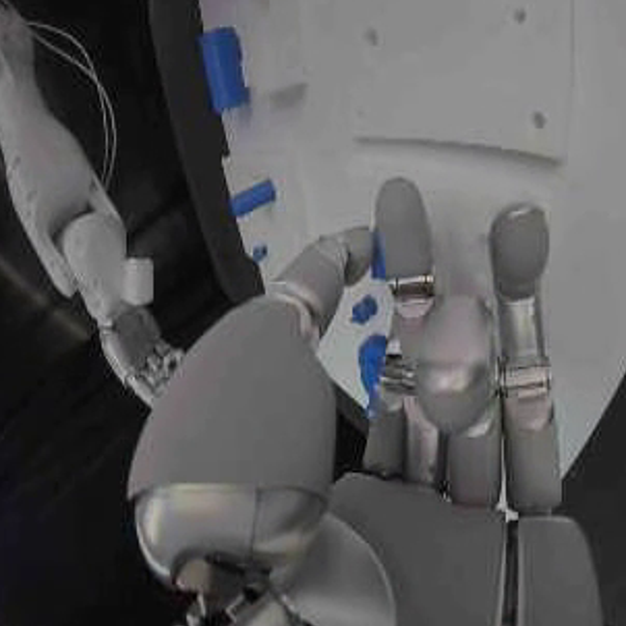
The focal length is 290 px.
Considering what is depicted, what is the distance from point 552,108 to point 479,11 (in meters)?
0.040

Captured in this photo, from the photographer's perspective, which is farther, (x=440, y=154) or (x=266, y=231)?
(x=266, y=231)

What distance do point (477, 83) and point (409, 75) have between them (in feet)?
0.110

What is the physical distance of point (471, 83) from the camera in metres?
0.087

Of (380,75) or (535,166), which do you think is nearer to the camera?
(535,166)

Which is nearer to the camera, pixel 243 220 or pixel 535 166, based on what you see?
pixel 535 166

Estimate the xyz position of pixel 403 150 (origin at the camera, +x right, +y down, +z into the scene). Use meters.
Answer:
(0.045, -0.068, 0.134)

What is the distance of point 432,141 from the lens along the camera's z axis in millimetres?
119

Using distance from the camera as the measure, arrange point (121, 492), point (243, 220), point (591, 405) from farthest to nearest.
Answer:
1. point (121, 492)
2. point (243, 220)
3. point (591, 405)

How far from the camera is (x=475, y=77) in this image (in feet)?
0.277

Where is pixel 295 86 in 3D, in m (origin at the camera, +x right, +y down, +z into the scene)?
(-0.016, -0.126, 0.176)

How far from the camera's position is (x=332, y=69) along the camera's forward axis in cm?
14.4

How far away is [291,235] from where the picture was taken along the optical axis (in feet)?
0.805

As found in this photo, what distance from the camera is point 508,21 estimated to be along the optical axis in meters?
0.065

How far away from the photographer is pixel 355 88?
13.4 cm

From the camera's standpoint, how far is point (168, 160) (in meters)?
1.069

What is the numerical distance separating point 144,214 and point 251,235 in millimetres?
1112

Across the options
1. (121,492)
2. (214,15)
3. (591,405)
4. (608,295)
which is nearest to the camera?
(608,295)

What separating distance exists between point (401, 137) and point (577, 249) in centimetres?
9.5

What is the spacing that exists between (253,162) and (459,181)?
0.623ft

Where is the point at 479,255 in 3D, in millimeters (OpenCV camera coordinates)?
(76, -21, 114)

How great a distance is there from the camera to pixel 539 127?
0.073 m

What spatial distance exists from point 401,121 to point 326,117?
6.3cm
